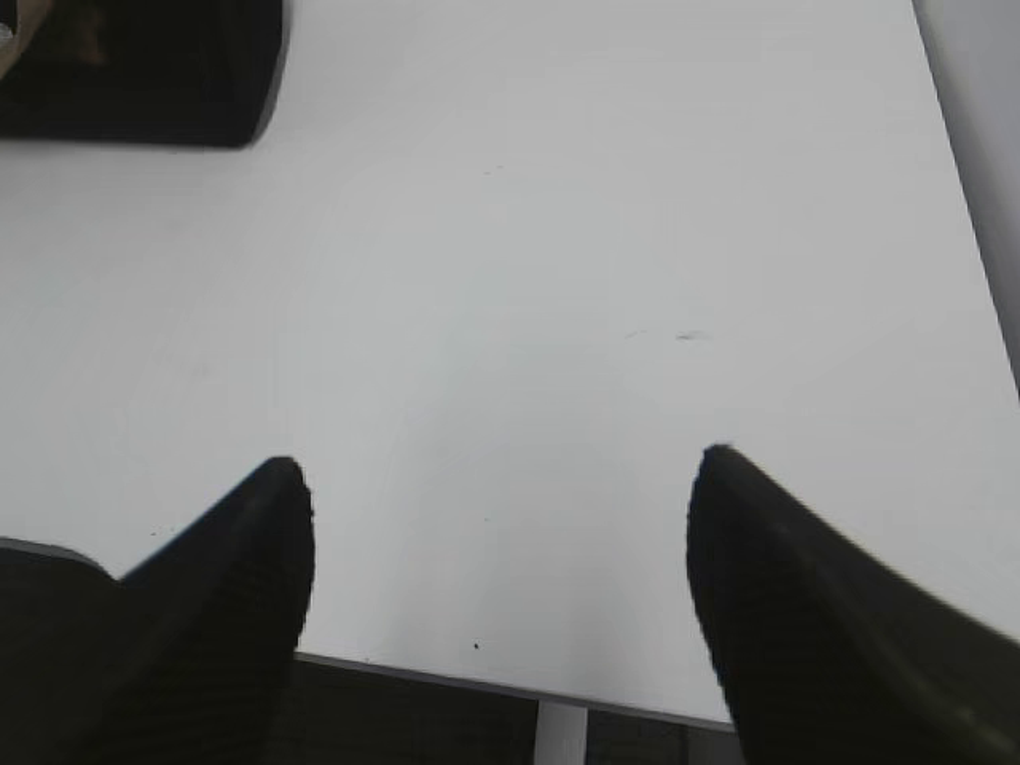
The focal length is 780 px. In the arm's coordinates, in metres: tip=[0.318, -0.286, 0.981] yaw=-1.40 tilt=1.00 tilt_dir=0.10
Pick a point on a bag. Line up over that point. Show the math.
Bag: pixel (144, 72)
Going straight down, the gripper lands at: (436, 719)
Gap right in the image ≈ -0.158 m
Gap up in the image ≈ 0.291 m
Image right, in the arm's axes = (cos(yaw), sin(yaw)) = (cos(-1.40), sin(-1.40)) = (0.170, -0.985)
Image up, in the arm's axes = (-sin(yaw), cos(yaw)) = (0.985, 0.170)
Move = gap right × image right + gap up × image up = -0.158 × (0.170, -0.985) + 0.291 × (0.985, 0.170) = (0.260, 0.205) m
Target = tip + move = (0.318, -0.286) + (0.260, 0.205) = (0.578, -0.081) m
Length of the move = √(0.260² + 0.205²) = 0.331 m
Lined up before moving (within 0.02 m)? 0.331 ≥ 0.02, so no
